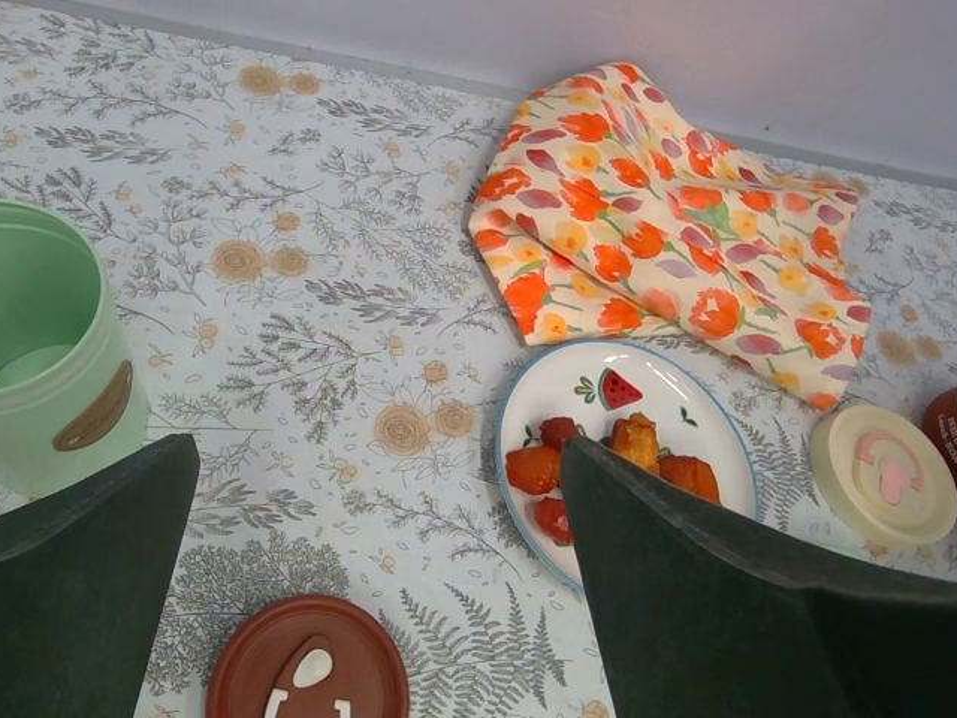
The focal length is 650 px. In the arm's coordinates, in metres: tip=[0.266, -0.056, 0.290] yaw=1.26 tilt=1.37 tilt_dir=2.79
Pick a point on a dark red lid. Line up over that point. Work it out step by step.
Dark red lid: pixel (304, 624)
Going straight down, the gripper lands at: (297, 605)
Offset right in the picture ≈ 0.005 m
Offset up in the picture ≈ -0.010 m
Picture right, in the arm's axes = (cos(yaw), sin(yaw)) = (cos(1.26), sin(1.26)) = (0.306, 0.952)
Picture up, in the arm's axes = (-sin(yaw), cos(yaw)) = (-0.952, 0.306)
Move = offset right * picture right + offset up * picture up = 0.005 * (0.306, 0.952) + (-0.010) * (-0.952, 0.306) = (0.011, 0.002) m
Goal = tip + move = (0.266, -0.056) + (0.011, 0.002) = (0.277, -0.054) m
Distance to move = sqrt(0.011^2 + 0.002^2) = 0.011 m
Already lined up (within 0.02 m)? 0.011 < 0.02, so yes
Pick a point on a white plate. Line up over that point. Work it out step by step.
White plate: pixel (551, 395)
Going straight down, the gripper lands at: (297, 605)
Offset right in the picture ≈ 0.183 m
Offset up in the picture ≈ 0.157 m
Picture right, in the arm's axes = (cos(yaw), sin(yaw)) = (cos(1.26), sin(1.26)) = (0.306, 0.952)
Picture up, in the arm's axes = (-sin(yaw), cos(yaw)) = (-0.952, 0.306)
Move = offset right * picture right + offset up * picture up = 0.183 * (0.306, 0.952) + 0.157 * (-0.952, 0.306) = (-0.093, 0.222) m
Goal = tip + move = (0.266, -0.056) + (-0.093, 0.222) = (0.173, 0.166) m
Distance to move = sqrt((-0.093)^2 + 0.222^2) = 0.241 m
Already lined up (within 0.02 m)? 0.241 >= 0.02, so no
